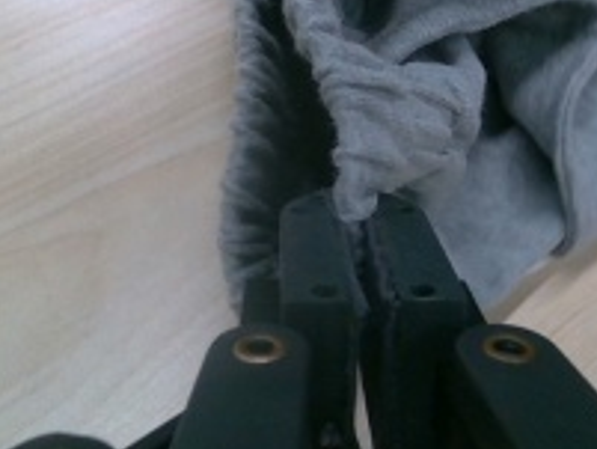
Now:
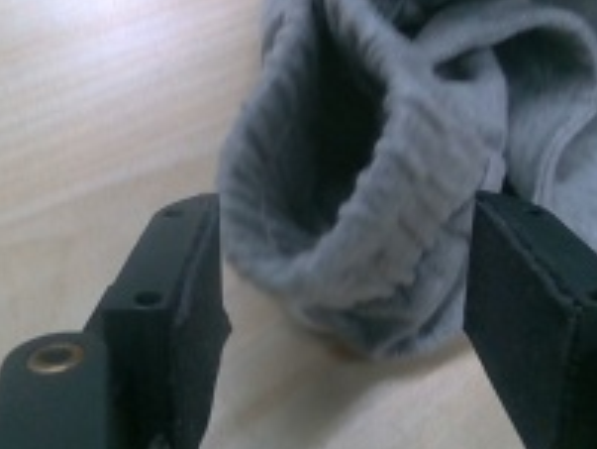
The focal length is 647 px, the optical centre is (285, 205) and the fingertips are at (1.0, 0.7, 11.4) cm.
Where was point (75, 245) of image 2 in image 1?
[105, 238]
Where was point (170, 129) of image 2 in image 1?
[187, 110]
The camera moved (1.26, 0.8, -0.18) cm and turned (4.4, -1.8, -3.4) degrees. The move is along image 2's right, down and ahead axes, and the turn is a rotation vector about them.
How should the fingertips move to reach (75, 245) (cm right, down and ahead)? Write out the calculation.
In image 1: (105, 238)
Lens distortion: small
Without the rotation = (105, 238) rotated by (-4.4, 1.8, 3.4) degrees = (123, 277)
Disparity in x = 123 − 75 = 48 px
Pixels from centre = 123 − 285 = -162 px
Depth = (focal length × move right − pixels from centre × move ahead) ÷ disparity = (647 × 1.26 − (-162) × (-0.18)) ÷ 48 = (815.22 − 29.16) ÷ 48 = 786.06 ÷ 48 = 16.4 cm
Right of the camera = (x − centre x) × depth ÷ focal length = (75 − 285) × 16.4 ÷ 647 = -5.3 cm
Down from the camera = (y − centre y) × depth ÷ focal length = (245 − 205) × 16.4 ÷ 647 = 1.0 cm
Offset = (right, down, depth) − fingertips = (-5.3, 1.0, 16.4) − (1.0, 0.7, 11.4) = (-6.3, 0.3, 5.0) cm
Would the fingertips close on that exact spot? no
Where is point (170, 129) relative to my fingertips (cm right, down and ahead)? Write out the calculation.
In image 1: (187, 110)
Lens distortion: small
Without the rotation = (187, 110) rotated by (-4.4, 1.8, 3.4) degrees = (213, 156)
Disparity in x = 213 − 170 = 43 px
Pixels from centre = 213 − 285 = -72 px
Depth = (focal length × move right − pixels from centre × move ahead) ÷ disparity = (647 × 1.26 − (-72) × (-0.18)) ÷ 43 = (815.22 − 12.96) ÷ 43 = 802.26 ÷ 43 = 18.7 cm
Right of the camera = (x − centre x) × depth ÷ focal length = (170 − 285) × 18.7 ÷ 647 = -3.3 cm
Down from the camera = (y − centre y) × depth ÷ focal length = (129 − 205) × 18.7 ÷ 647 = -2.2 cm
Offset = (right, down, depth) − fingertips = (-3.3, -2.2, 18.7) − (1.0, 0.7, 11.4) = (-4.3, -2.9, 7.3) cm
Would the fingertips close on that exact spot? no
